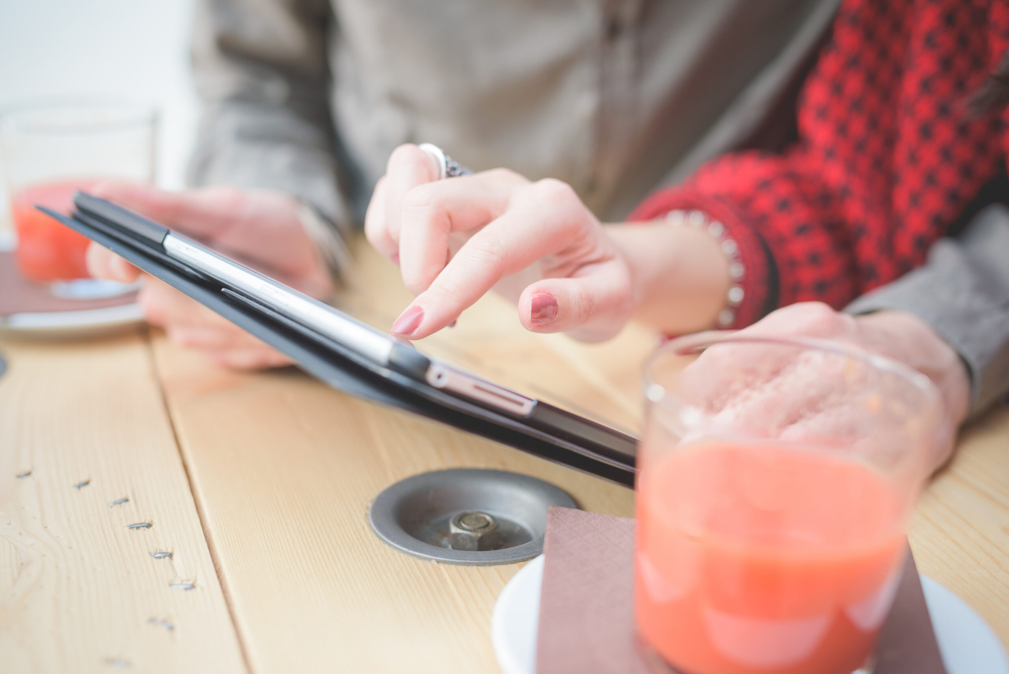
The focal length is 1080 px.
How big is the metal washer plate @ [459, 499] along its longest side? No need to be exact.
7 cm
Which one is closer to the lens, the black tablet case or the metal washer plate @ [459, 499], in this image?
The black tablet case
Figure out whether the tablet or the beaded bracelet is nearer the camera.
The tablet
